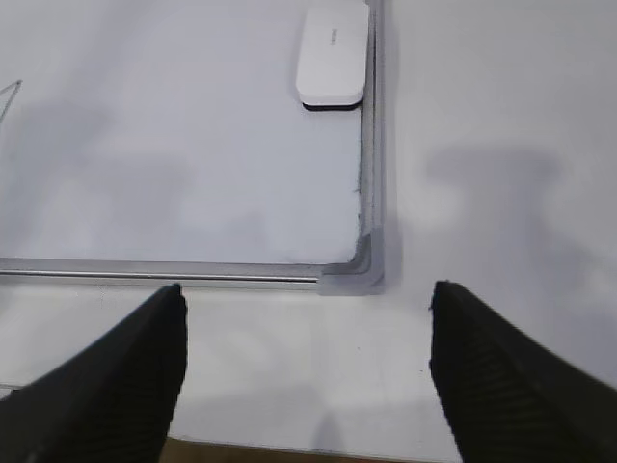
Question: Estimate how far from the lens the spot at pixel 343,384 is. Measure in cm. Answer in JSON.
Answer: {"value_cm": 31.0}

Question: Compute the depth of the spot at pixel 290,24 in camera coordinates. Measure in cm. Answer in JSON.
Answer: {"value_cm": 50.9}

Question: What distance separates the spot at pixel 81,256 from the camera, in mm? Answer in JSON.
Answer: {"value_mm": 377}

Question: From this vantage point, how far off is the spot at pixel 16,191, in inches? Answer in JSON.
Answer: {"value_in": 16.3}

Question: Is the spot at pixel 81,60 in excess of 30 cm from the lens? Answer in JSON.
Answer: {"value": true}

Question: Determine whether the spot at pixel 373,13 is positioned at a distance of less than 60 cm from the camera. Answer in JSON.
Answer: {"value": true}

